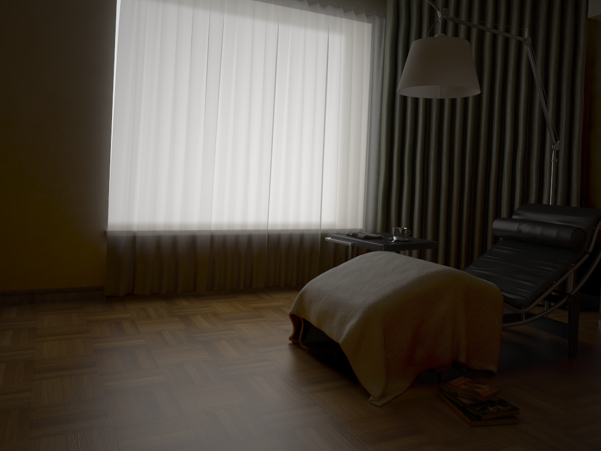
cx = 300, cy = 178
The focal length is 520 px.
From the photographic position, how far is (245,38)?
12.8 feet

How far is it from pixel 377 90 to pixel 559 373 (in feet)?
8.50

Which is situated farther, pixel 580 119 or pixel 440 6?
pixel 440 6

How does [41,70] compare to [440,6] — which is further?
[440,6]

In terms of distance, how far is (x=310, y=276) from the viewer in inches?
164

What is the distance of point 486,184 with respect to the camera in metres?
4.20

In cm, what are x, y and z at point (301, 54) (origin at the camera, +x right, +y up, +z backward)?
(1, 98, -409)

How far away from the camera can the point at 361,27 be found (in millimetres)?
4327

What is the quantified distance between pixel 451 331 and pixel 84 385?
5.31 feet

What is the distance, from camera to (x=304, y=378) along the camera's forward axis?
235 cm

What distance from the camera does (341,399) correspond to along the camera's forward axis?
215 cm

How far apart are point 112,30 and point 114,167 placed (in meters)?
0.94

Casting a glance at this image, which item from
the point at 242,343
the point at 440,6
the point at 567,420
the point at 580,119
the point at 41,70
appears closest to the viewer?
the point at 567,420

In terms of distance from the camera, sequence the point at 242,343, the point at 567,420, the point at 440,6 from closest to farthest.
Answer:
the point at 567,420 → the point at 242,343 → the point at 440,6

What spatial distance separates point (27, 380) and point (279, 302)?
180 centimetres

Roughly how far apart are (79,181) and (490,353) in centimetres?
272

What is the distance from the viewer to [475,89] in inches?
114

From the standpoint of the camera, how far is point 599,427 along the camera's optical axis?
2.00 metres

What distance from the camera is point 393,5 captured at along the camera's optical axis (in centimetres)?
427

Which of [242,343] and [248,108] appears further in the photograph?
[248,108]

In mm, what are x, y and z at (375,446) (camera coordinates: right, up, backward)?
(259, -923, -1791)

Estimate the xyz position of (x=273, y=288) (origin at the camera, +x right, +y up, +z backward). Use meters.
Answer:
(-0.21, -0.88, -4.13)

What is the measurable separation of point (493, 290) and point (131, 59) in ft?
8.81
